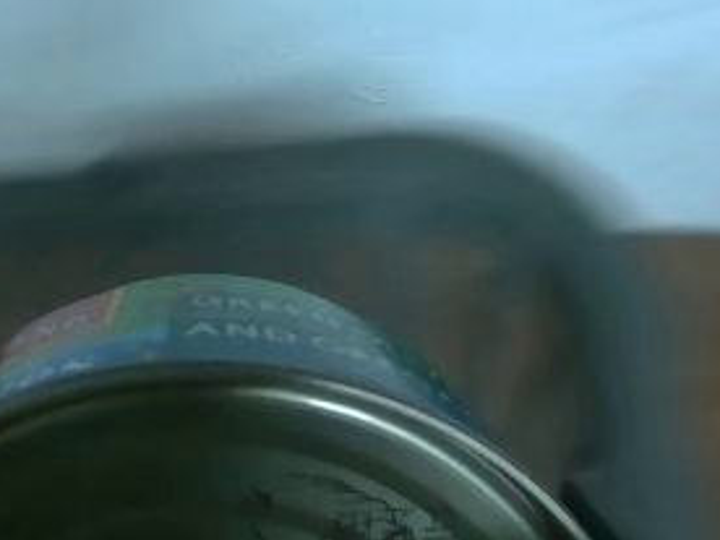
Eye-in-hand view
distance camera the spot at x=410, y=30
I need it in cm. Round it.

around 45 centimetres

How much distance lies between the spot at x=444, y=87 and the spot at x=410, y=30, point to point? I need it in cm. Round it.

around 5 centimetres

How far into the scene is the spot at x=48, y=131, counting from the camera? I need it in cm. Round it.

around 55 centimetres

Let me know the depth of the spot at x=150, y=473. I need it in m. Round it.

around 0.07 metres

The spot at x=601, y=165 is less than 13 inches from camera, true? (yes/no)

no

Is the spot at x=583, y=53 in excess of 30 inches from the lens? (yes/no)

no

